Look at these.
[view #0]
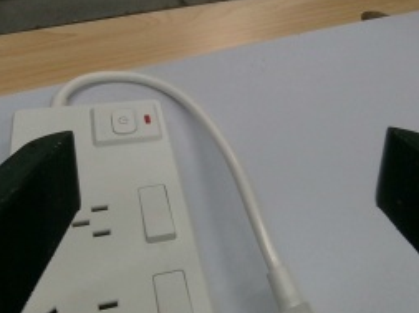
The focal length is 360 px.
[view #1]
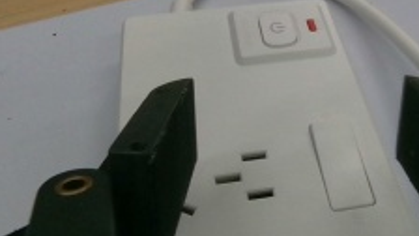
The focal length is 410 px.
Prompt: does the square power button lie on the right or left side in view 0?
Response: left

